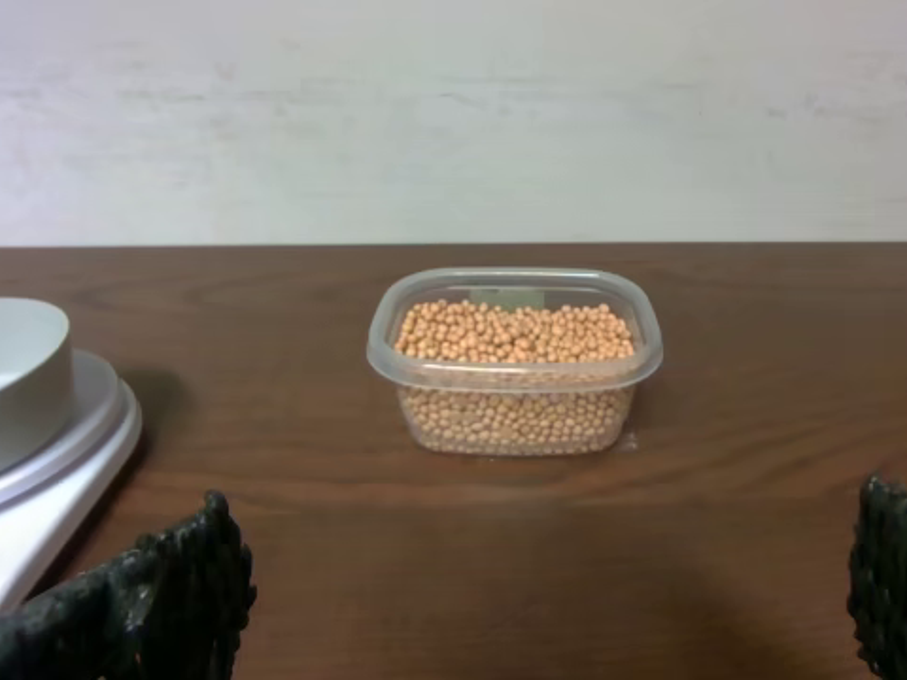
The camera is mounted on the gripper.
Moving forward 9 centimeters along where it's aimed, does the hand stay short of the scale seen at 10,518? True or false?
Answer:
True
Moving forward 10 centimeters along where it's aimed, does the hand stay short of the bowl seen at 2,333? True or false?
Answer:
True
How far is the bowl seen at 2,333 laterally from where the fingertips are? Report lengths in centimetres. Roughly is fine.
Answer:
Left 29 centimeters
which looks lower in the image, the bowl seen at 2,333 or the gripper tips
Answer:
The gripper tips
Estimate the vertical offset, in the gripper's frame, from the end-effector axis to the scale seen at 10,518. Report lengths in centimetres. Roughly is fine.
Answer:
Down 12 centimeters
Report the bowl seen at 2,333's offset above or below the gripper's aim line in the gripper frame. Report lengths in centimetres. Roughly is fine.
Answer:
Down 6 centimeters
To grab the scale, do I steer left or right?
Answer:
Left
